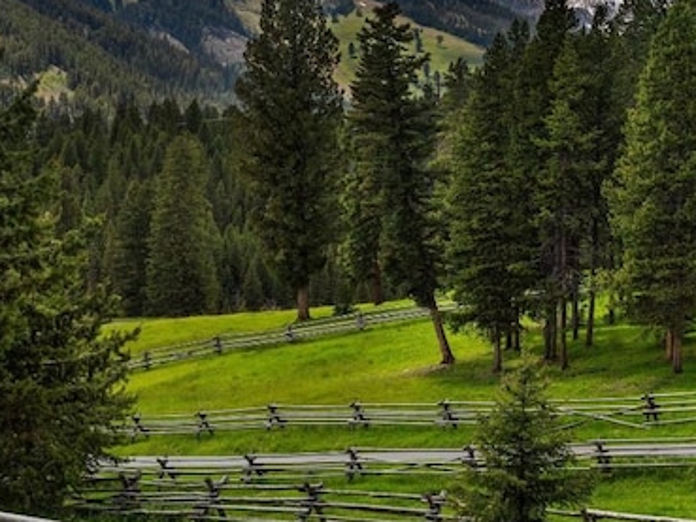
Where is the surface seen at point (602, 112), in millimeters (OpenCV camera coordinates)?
(11735, -6916, 44219)

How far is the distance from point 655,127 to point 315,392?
57.8 ft

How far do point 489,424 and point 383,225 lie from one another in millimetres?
23747

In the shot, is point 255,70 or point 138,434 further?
point 255,70

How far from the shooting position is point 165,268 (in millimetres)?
74147

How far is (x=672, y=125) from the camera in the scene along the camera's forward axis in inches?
1376

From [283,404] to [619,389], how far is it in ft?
45.1

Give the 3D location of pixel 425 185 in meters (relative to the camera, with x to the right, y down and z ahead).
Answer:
(3.25, -3.20, 40.04)

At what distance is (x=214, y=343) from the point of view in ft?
172

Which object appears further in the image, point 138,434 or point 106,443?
point 138,434

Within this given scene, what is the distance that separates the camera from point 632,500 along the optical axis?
26.0 meters

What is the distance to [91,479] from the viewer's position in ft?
86.5

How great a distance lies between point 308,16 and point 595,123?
59.9 feet

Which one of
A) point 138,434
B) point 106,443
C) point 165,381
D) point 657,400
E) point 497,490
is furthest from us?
point 165,381

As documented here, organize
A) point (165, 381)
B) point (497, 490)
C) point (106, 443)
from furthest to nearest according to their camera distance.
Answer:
1. point (165, 381)
2. point (106, 443)
3. point (497, 490)

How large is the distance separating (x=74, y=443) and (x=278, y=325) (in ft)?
121

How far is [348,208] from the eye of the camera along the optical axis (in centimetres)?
5933

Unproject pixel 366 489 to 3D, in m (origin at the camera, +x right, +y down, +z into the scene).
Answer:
(0.54, 6.86, 28.77)

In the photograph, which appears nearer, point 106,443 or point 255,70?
point 106,443

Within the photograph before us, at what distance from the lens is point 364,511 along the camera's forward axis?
87.6 ft

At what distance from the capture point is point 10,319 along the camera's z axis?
57.6 feet

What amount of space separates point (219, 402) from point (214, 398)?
0.99m

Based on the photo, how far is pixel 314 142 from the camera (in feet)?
170
